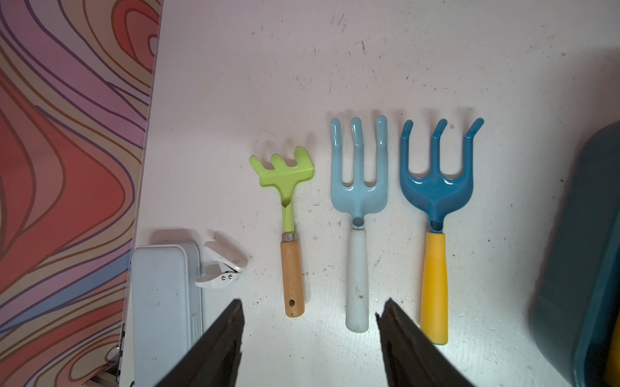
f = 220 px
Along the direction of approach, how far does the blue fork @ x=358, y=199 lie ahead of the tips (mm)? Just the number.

155

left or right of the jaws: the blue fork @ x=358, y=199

right

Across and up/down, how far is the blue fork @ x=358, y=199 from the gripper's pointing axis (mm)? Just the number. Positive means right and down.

55, 32

